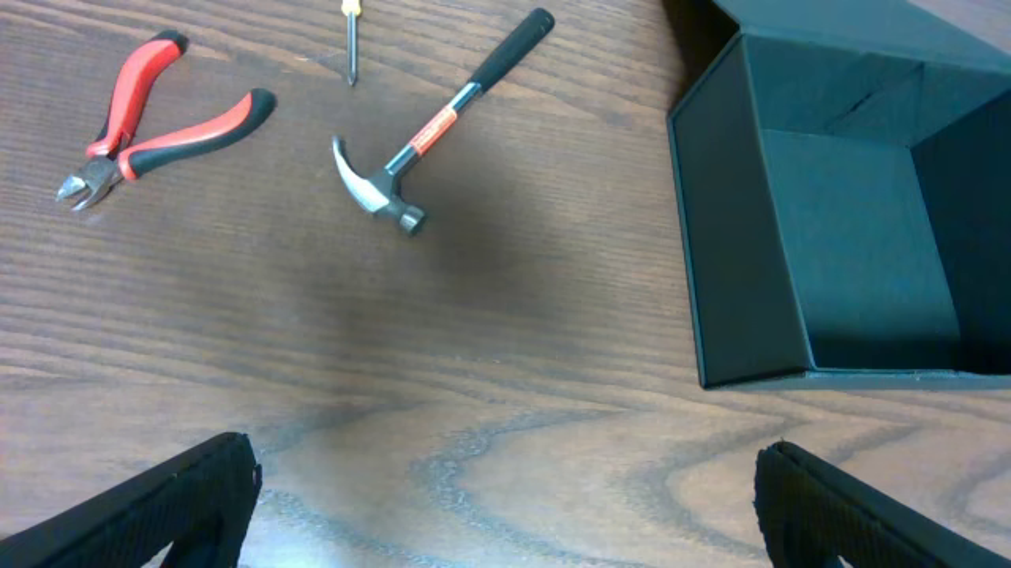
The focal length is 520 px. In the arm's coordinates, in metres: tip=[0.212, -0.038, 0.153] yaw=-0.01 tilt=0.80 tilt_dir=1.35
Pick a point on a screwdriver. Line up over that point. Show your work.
Screwdriver: pixel (353, 73)
Going straight down, the gripper lands at: (432, 459)
Error right in the image: about -0.058 m
Error up in the image: about 0.213 m
Image right, in the arm's axes = (cos(yaw), sin(yaw)) = (cos(-0.01), sin(-0.01)) = (1.000, -0.010)
Image up, in the arm's axes = (-sin(yaw), cos(yaw)) = (0.010, 1.000)
Move = error right * image right + error up * image up = -0.058 * (1.000, -0.010) + 0.213 * (0.010, 1.000) = (-0.056, 0.214) m
New position = tip + move = (0.212, -0.038) + (-0.056, 0.214) = (0.156, 0.176) m
Length of the move = sqrt((-0.056)^2 + 0.214^2) = 0.221 m
Lined up to begin with (within 0.02 m)? 0.221 >= 0.02, so no
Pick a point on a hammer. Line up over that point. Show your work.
Hammer: pixel (373, 190)
Going straight down, the gripper lands at: (432, 459)
Error right in the image: about -0.039 m
Error up in the image: about 0.135 m
Image right, in the arm's axes = (cos(yaw), sin(yaw)) = (cos(-0.01), sin(-0.01)) = (1.000, -0.010)
Image up, in the arm's axes = (-sin(yaw), cos(yaw)) = (0.010, 1.000)
Move = error right * image right + error up * image up = -0.039 * (1.000, -0.010) + 0.135 * (0.010, 1.000) = (-0.038, 0.135) m
New position = tip + move = (0.212, -0.038) + (-0.038, 0.135) = (0.174, 0.097) m
Length of the move = sqrt((-0.038)^2 + 0.135^2) = 0.140 m
Lined up to begin with (within 0.02 m)? 0.140 >= 0.02, so no
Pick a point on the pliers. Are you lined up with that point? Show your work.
Pliers: pixel (117, 163)
Going straight down, the gripper lands at: (432, 459)
Error right in the image: about -0.162 m
Error up in the image: about 0.136 m
Image right, in the arm's axes = (cos(yaw), sin(yaw)) = (cos(-0.01), sin(-0.01)) = (1.000, -0.010)
Image up, in the arm's axes = (-sin(yaw), cos(yaw)) = (0.010, 1.000)
Move = error right * image right + error up * image up = -0.162 * (1.000, -0.010) + 0.136 * (0.010, 1.000) = (-0.161, 0.138) m
New position = tip + move = (0.212, -0.038) + (-0.161, 0.138) = (0.051, 0.100) m
Length of the move = sqrt((-0.161)^2 + 0.138^2) = 0.212 m
Lined up (within 0.02 m)? 0.212 >= 0.02, so no
